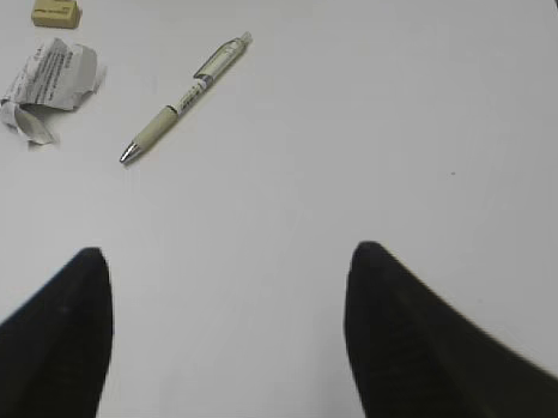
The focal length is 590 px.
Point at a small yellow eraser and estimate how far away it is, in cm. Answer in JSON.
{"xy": [59, 13], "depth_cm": 45.8}
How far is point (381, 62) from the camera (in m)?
0.451
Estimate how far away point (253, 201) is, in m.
0.392
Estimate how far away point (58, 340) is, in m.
0.087
